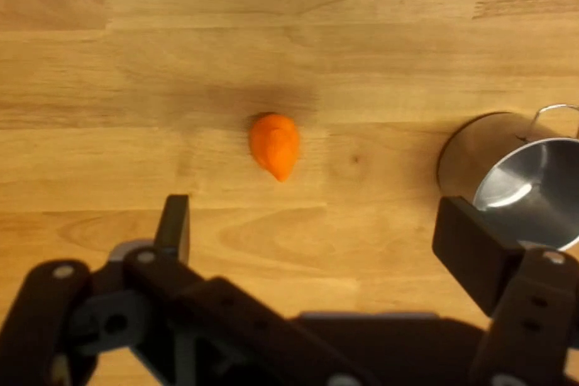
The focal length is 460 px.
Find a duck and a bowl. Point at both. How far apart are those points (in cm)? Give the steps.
Duck: pixel (275, 146), depth ≈ 33.8 cm
Bowl: pixel (481, 144), depth ≈ 33.5 cm
Offset in the image plane ≈ 15.0 cm
Depth offset = 33.8 - 33.5 = 0.3 cm
Straight-line distance = sqrt(offset in the image plane^2 + depth offset^2) = sqrt(15.0^2 + 0.3^2) = 15.0 cm
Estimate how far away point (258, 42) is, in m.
0.342
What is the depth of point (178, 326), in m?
0.094
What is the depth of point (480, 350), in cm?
7.6
